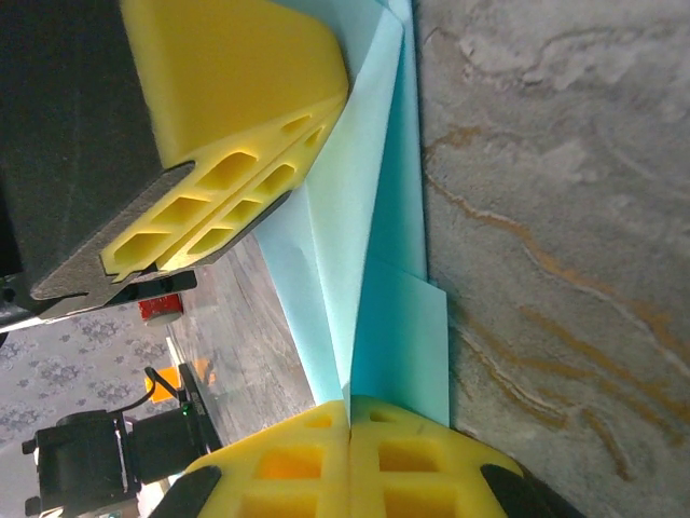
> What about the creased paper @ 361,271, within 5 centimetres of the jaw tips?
yes
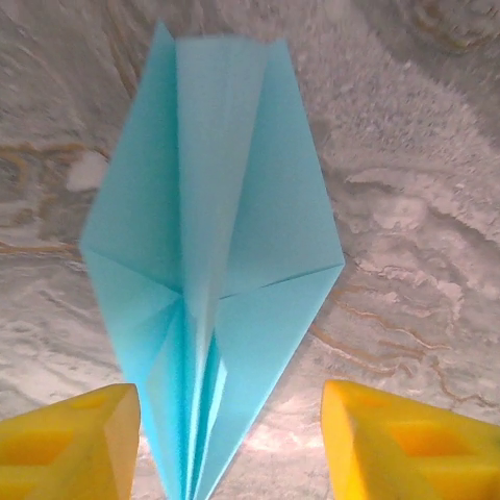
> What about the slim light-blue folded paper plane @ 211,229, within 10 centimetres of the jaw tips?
yes
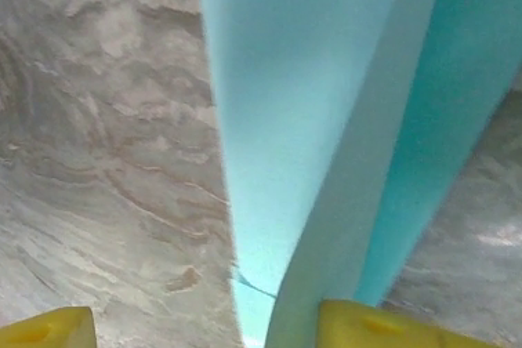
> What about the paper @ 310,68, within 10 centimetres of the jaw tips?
yes
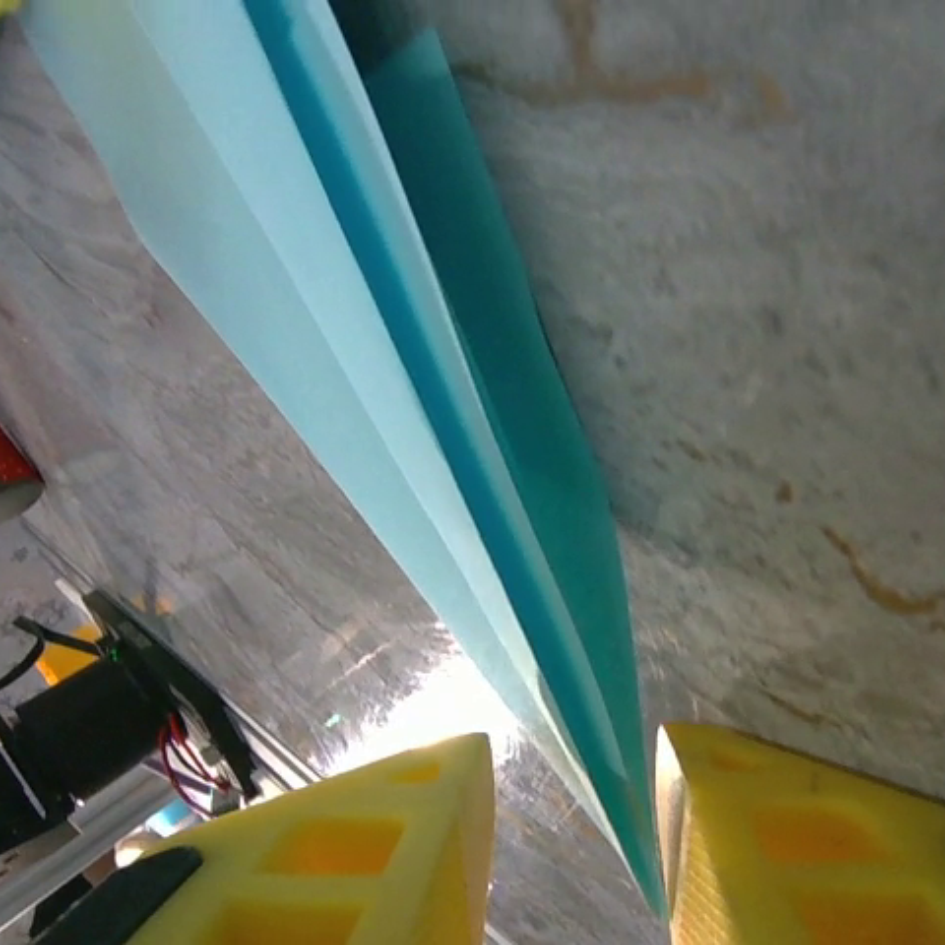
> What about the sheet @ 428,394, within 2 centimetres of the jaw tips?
no
